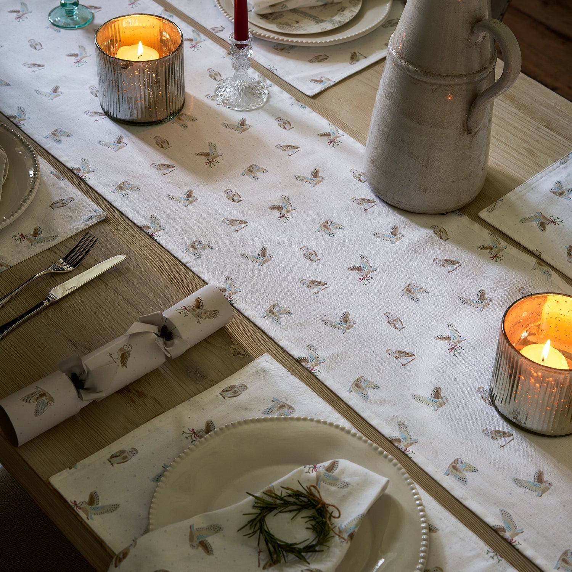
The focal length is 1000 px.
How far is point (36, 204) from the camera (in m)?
1.022
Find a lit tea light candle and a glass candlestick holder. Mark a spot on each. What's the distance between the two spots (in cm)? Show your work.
Lit tea light candle: pixel (137, 52), depth ≈ 110.0 cm
Glass candlestick holder: pixel (241, 81), depth ≈ 116.1 cm
Difference across the image ≈ 11.2 cm
Depth difference = 116.1 − 110.0 = 6.1 cm
Straight-line distance = √(difference across the image² + depth difference²) = √(11.2² + 6.1²) = 12.8 cm
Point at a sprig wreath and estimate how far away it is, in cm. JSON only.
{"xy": [296, 508], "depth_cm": 78.7}
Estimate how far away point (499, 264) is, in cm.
101.4
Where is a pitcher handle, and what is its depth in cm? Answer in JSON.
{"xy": [506, 71], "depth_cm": 91.2}
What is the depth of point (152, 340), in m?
0.886
